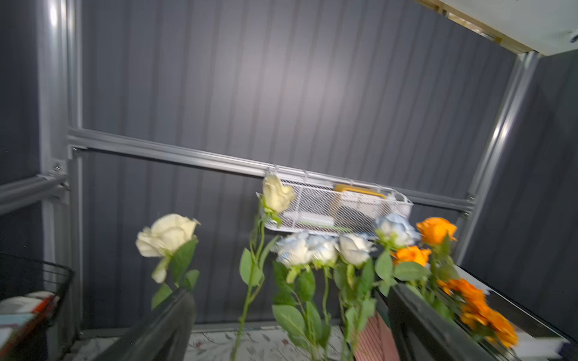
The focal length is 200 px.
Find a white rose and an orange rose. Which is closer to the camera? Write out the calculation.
White rose: at (356, 247), depth ≈ 35.5 cm
Orange rose: at (434, 227), depth ≈ 44.1 cm
Depths: 35.5 < 44.1
Closer to the camera: white rose
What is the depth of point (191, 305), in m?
0.095
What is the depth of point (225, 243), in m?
0.577
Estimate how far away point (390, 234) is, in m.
0.392
